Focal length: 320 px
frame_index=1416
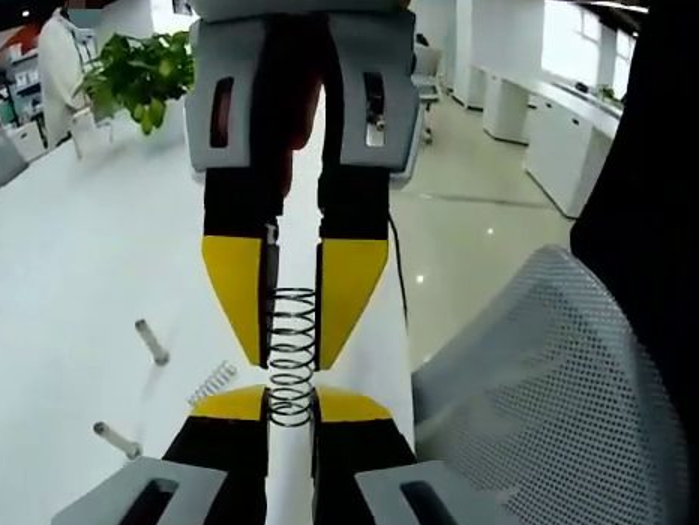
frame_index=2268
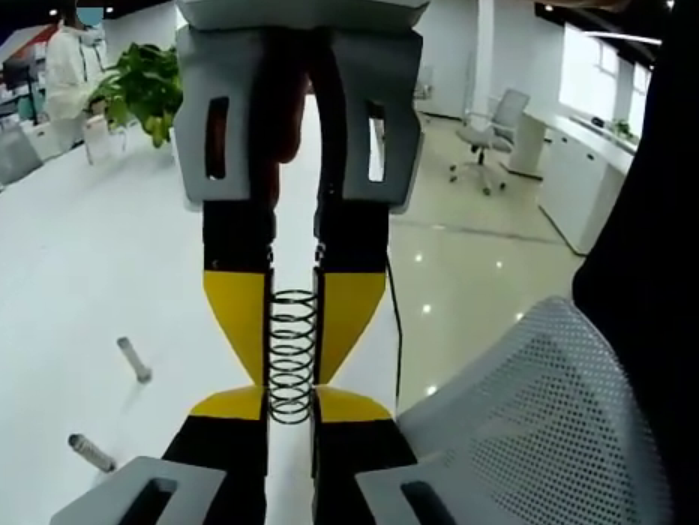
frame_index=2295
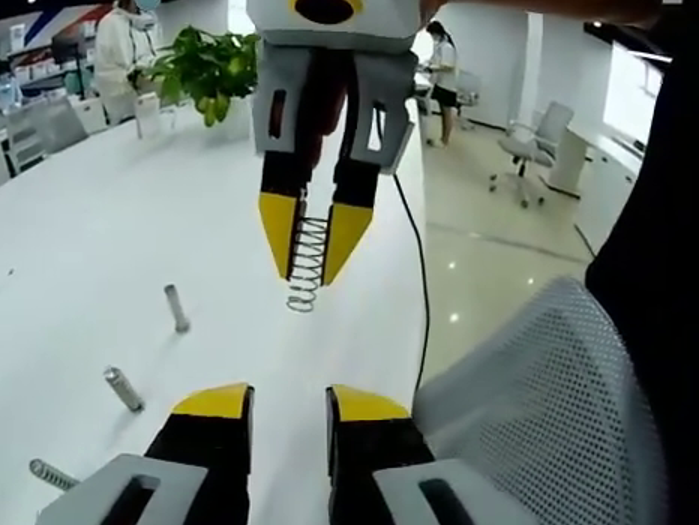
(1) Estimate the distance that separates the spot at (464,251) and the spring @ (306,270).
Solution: About 191.1 centimetres
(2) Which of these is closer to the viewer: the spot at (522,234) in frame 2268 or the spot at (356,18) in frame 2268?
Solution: The spot at (356,18) in frame 2268
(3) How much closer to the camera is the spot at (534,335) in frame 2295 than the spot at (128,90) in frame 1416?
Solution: 32.3 centimetres
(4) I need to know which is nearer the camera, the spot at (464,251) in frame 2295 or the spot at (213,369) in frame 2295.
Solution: The spot at (213,369) in frame 2295
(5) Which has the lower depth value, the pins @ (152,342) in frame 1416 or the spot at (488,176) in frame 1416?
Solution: The pins @ (152,342) in frame 1416
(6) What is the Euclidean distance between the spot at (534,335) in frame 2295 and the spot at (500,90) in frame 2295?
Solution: About 551.0 centimetres
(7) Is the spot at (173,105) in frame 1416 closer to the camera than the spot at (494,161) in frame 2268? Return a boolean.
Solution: True
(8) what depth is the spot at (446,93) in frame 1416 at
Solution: About 456.2 centimetres
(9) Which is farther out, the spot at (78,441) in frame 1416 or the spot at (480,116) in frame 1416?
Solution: The spot at (480,116) in frame 1416
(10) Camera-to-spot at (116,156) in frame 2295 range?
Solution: About 67.9 centimetres
